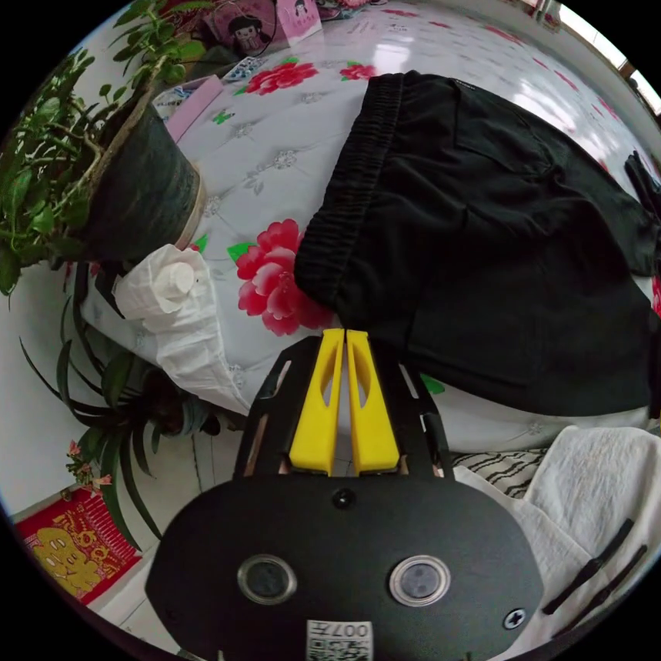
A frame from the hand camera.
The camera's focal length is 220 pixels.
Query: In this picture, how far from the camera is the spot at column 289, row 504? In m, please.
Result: 0.045 m
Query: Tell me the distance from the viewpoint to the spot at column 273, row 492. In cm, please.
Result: 4.7 cm
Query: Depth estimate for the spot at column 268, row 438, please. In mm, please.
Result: 67 mm
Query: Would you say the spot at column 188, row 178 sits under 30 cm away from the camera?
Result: yes
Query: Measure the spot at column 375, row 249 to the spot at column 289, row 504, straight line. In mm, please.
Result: 164 mm
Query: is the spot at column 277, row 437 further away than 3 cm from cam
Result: yes
